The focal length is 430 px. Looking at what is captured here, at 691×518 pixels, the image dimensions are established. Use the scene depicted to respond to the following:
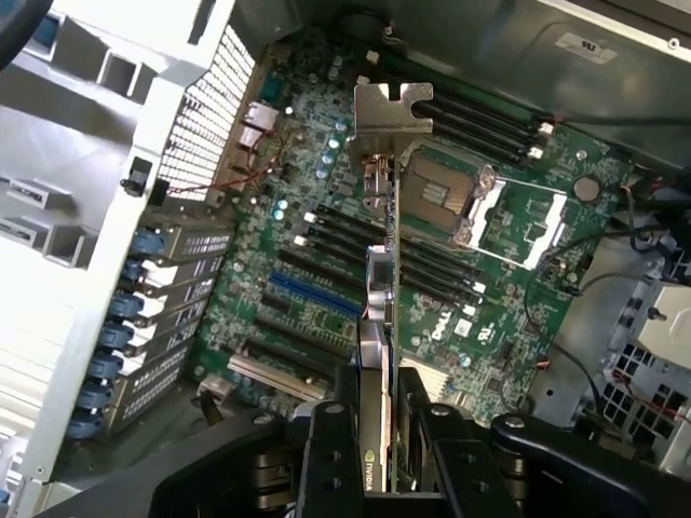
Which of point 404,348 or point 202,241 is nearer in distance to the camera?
point 202,241

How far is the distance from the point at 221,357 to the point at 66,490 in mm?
157

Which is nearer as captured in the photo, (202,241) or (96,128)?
(202,241)

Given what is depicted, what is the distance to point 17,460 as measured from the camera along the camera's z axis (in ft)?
0.86

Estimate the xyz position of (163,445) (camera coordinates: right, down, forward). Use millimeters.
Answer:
(-126, 126, 293)

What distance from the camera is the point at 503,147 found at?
0.34 meters

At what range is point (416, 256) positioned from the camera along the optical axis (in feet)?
1.16

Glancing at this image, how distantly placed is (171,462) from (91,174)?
1.224ft

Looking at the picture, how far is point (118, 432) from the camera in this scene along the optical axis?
0.921 feet

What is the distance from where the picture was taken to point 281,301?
0.36 m

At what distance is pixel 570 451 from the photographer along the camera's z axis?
0.296ft

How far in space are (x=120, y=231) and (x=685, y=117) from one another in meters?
0.34

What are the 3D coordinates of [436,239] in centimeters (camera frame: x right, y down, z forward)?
(7.6, -2.1, 35.0)

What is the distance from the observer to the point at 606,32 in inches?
7.96

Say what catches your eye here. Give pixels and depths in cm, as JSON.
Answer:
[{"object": "gpu", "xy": [381, 301], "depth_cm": 15.2}, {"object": "motherboard", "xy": [313, 239], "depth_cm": 35.5}, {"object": "CPU socket", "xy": [506, 212], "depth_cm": 34.9}]

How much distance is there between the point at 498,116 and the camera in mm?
338

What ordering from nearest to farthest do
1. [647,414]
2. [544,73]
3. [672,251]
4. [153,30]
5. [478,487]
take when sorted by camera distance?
[478,487], [544,73], [647,414], [672,251], [153,30]

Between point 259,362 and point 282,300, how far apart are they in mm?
58
